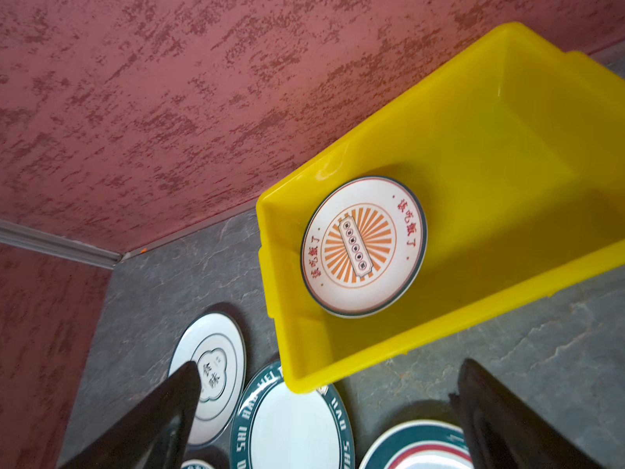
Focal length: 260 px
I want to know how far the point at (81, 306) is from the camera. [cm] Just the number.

72.1

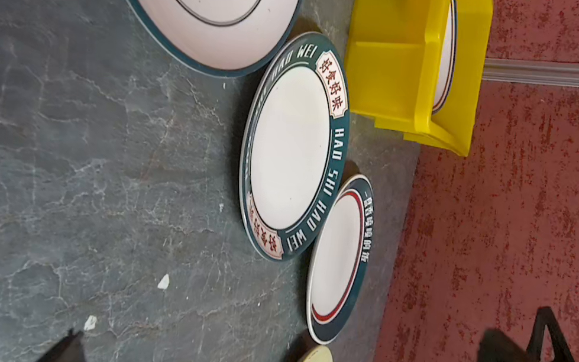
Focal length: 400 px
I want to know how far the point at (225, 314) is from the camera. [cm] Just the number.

31.7

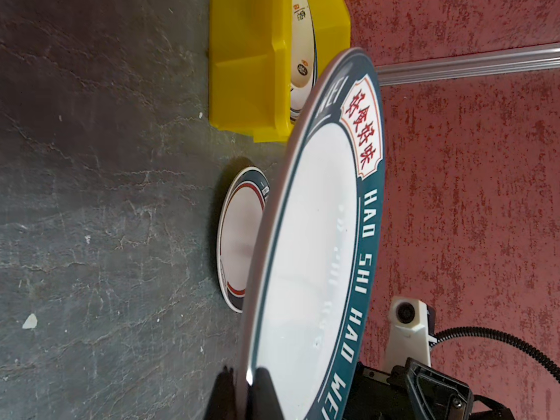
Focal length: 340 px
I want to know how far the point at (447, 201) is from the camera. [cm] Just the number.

76.7

